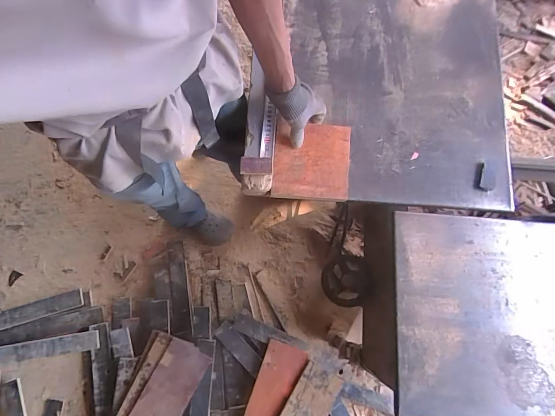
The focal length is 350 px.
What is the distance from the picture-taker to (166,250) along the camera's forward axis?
1.392 metres

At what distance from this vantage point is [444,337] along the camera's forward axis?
0.692 m

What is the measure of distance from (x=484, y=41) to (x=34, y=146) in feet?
5.451

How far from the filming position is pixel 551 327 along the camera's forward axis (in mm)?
718

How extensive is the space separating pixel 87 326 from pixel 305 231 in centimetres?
94.4

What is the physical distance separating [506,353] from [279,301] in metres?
0.801

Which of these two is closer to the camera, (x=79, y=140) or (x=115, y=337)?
(x=79, y=140)

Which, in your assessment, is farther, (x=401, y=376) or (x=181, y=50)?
(x=401, y=376)

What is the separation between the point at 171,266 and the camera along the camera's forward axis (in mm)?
1373

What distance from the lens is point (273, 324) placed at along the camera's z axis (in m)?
1.336

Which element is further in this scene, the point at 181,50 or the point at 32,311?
the point at 32,311

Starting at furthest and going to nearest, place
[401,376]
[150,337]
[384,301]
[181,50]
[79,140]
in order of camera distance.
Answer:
[150,337], [384,301], [401,376], [79,140], [181,50]

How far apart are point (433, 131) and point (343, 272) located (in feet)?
1.240

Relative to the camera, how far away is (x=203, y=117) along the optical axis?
54.0cm

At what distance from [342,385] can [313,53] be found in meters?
1.150

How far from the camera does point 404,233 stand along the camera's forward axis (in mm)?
736

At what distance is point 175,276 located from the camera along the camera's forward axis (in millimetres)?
1365

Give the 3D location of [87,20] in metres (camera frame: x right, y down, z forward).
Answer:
(-0.141, -0.139, 0.249)

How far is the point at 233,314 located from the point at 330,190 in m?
0.830

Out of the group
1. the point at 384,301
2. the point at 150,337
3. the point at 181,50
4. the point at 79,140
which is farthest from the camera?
the point at 150,337

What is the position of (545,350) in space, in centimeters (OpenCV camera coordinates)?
(52.9, 28.1, 71.0)

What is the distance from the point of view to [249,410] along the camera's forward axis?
1246 mm

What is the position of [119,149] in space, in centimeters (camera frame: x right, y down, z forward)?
(-21.5, -7.9, 45.9)
